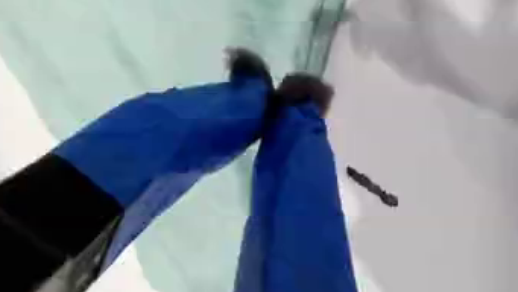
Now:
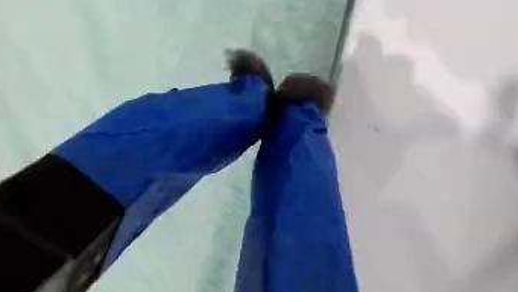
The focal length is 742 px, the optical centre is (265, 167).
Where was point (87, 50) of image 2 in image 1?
out of view
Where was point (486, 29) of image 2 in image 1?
out of view
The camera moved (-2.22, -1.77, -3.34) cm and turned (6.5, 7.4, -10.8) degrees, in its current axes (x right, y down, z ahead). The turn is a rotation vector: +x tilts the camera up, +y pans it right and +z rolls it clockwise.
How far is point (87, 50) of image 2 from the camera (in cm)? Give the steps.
In image 1: out of view, so can't triangulate
Estimated depth ~ 34.3 cm
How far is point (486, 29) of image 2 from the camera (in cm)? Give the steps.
In image 1: out of view, so can't triangulate
Estimated depth ~ 20.3 cm
